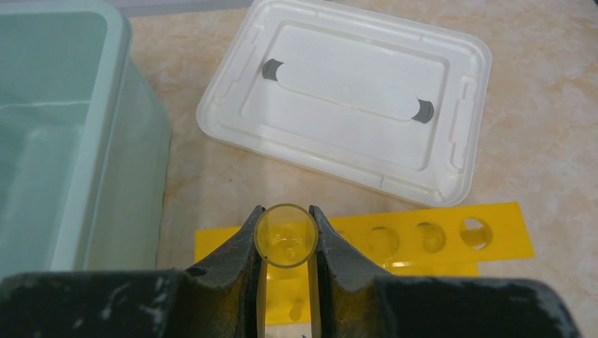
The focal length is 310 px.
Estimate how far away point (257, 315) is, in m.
0.098
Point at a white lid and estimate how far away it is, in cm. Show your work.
Pixel: (345, 84)
Edge pixels: (222, 60), (479, 128)
Span in the image = √((479 − 222)² + (128 − 60)²) = 266 px
Physical span ≈ 29.6 cm
Depth = focal length × physical span ÷ span in the image = 310 × 29.6 ÷ 266 = 34.5 cm
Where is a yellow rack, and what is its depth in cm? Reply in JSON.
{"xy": [437, 236], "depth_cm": 20.8}
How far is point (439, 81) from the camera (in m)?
0.349
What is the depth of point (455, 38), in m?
0.353
